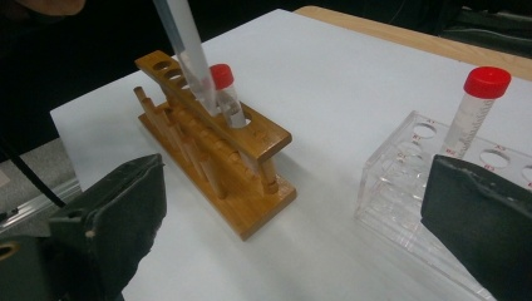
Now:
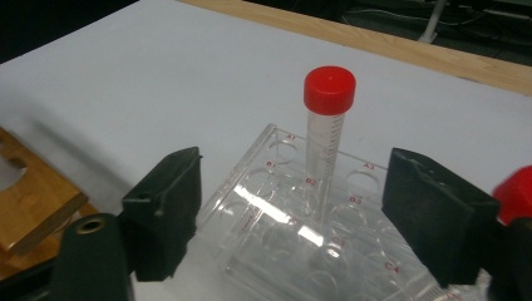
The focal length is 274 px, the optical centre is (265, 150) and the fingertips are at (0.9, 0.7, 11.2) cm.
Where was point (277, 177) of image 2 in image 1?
[421, 147]
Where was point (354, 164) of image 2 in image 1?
[485, 146]
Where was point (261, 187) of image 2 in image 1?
[405, 153]
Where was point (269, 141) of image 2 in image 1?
[412, 122]
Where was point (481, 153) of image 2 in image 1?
out of view
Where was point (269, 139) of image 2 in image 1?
[412, 121]
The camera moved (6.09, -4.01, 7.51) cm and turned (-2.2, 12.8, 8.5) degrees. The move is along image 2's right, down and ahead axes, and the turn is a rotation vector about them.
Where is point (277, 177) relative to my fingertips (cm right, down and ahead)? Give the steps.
In image 1: (421, 147)
Lens distortion: small
With the camera's turn undone = (421, 147) rotated by (2.2, -12.8, -8.5) degrees = (346, 121)
Disparity in x = 346 - 277 = 69 px
Pixels from centre = 346 - 265 = 81 px
Depth = (focal length * move right - pixels from centre * move ahead) / disparity = (274 * 6.09 - 81 * 7.51) / 69 = (1668.66 - 608.31) / 69 = 1060.35 / 69 = 15.4 cm
Right of the camera = (x - centre x) * depth / focal length = (277 - 265) * 15.4 / 274 = 0.7 cm
Down from the camera = (y - centre y) * depth / focal length = (177 - 150) * 15.4 / 274 = 1.5 cm
Offset = (right, down, depth) - fingertips = (0.7, 1.5, 15.4) - (0.9, 0.7, 11.2) = (-0.2, 0.8, 4.2) cm
Would closing now pinch that exact spot? no
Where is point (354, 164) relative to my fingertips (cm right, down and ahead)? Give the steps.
In image 1: (485, 146)
Lens distortion: small
With the camera's turn undone = (485, 146) rotated by (2.2, -12.8, -8.5) degrees = (396, 113)
Disparity in y = 113 - 164 = -51 px
Pixels from centre = 113 - 150 = -37 px
Depth = (focal length * move down - pixels from centre * move ahead) / disparity = (274 * (-4.01) - (-37) * 7.51) / (-51) = (-1098.74 - (-277.87)) / (-51) = -820.87 / (-51) = 16.1 cm
Right of the camera = (x - centre x) * depth / focal length = (354 - 265) * 16.1 / 274 = 5.2 cm
Down from the camera = (y - centre y) * depth / focal length = (164 - 150) * 16.1 / 274 = 0.8 cm
Offset = (right, down, depth) - fingertips = (5.2, 0.8, 16.1) - (0.9, 0.7, 11.2) = (4.3, 0.1, 4.9) cm
Would closing now pinch that exact spot? no
